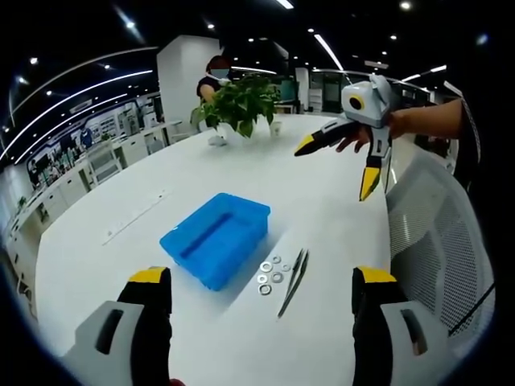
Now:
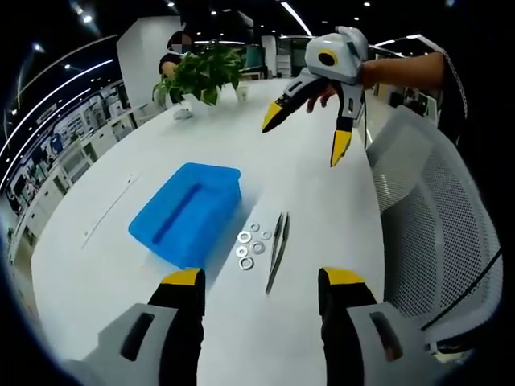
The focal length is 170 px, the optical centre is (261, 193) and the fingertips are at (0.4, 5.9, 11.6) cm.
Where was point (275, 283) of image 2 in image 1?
[288, 309]
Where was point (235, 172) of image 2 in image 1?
[266, 209]
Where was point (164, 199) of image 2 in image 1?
[197, 221]
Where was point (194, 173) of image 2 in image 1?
[227, 203]
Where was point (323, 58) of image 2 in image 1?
[352, 102]
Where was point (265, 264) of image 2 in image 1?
[281, 292]
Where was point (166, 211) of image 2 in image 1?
[196, 232]
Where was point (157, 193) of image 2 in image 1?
[191, 215]
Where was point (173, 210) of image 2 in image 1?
[203, 232]
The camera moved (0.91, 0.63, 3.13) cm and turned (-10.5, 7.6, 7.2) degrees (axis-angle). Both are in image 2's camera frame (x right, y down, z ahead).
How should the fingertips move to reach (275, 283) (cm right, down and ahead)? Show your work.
Same point in image 1: (288, 309)
Lens distortion: too large to triangulate
Estimated depth ≈ 18.2 cm
Right of the camera ≈ 1.7 cm
Down from the camera ≈ 10.7 cm
From the fingertips = (right, down, depth) - fingertips = (1.7, 10.7, 18.2) - (0.4, 5.9, 11.6) = (1.3, 4.8, 6.6) cm
Would the fingertips close on that exact spot? no
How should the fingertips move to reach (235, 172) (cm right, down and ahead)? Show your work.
Same point in image 1: (266, 209)
Lens distortion: small
Without the rotation = (266, 209) rotated by (10.5, -7.6, -7.2) degrees = (243, 178)
Disparity in x = 243 - 235 = 8 px, too small to triangulate
Estimated depth ≈ 26.1 cm
Right of the camera = (x - centre x) · depth / focal length = (235 - 261) · 26.1 / 170 = -4.0 cm
Down from the camera = (y - centre y) · depth / focal length = (172 - 193) · 26.1 / 170 = -3.2 cm
From the fingertips = (right, down, depth) - fingertips = (-4.0, -3.2, 26.1) - (0.4, 5.9, 11.6) = (-4.4, -9.1, 14.5) cm
Would the fingertips close on that exact spot? no
